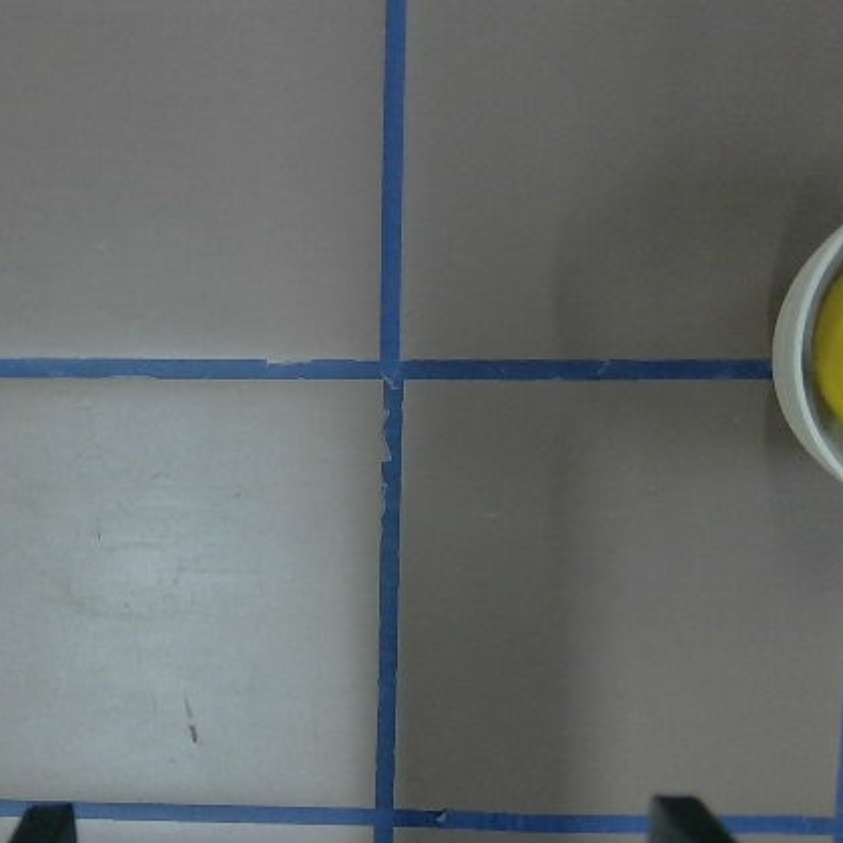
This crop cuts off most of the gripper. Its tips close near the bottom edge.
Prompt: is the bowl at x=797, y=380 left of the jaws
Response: no

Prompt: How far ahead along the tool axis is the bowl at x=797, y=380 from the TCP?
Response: 0.253 metres

